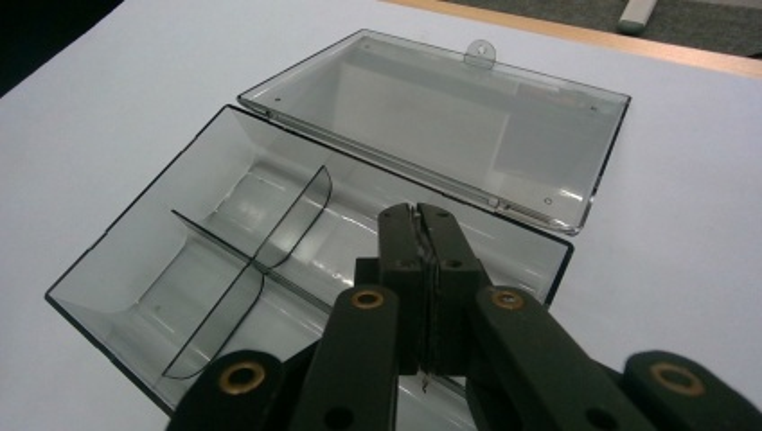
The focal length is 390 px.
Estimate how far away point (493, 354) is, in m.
0.063
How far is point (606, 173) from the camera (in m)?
0.201
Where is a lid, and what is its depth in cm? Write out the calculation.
Position in the image: (496, 131)
Edges: (310, 58), (602, 170)
Size in pixels = √((602 - 310)² + (170 - 58)²) = 313 px
True size ≈ 18.6 cm
Distance = focal length × true size / size in pixels = 390 × 18.6 / 313 = 23.2 cm
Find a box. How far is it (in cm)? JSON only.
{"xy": [396, 121], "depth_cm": 23.8}
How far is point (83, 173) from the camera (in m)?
0.271
